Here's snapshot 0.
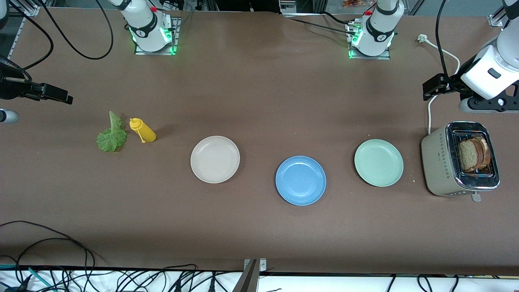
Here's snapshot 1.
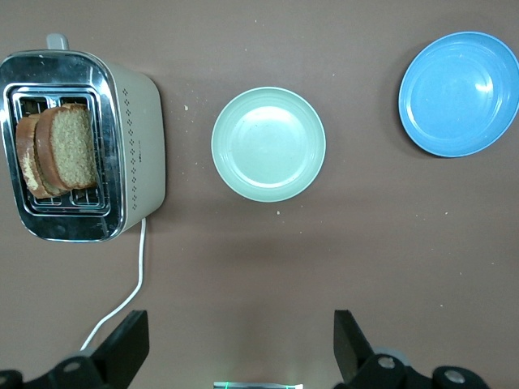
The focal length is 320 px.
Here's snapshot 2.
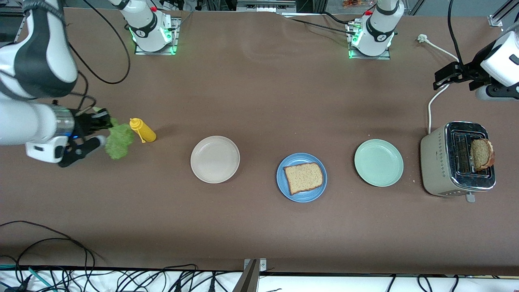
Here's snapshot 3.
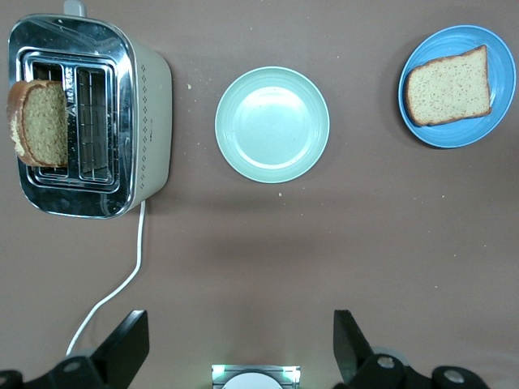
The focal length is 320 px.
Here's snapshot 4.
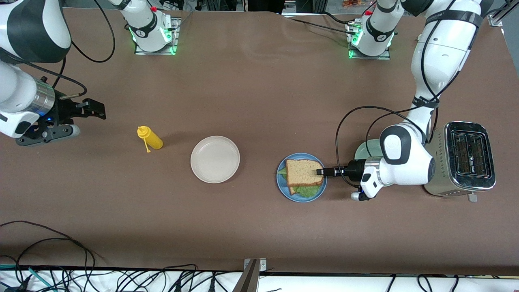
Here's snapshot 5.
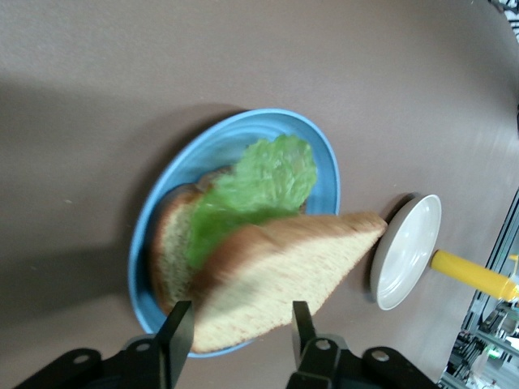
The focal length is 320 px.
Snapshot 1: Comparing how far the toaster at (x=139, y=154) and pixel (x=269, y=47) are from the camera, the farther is pixel (x=269, y=47).
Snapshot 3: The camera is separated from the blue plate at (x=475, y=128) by 559 millimetres.
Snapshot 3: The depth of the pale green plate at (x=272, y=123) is 564 millimetres.
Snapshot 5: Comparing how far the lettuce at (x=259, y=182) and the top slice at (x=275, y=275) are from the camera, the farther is the lettuce.
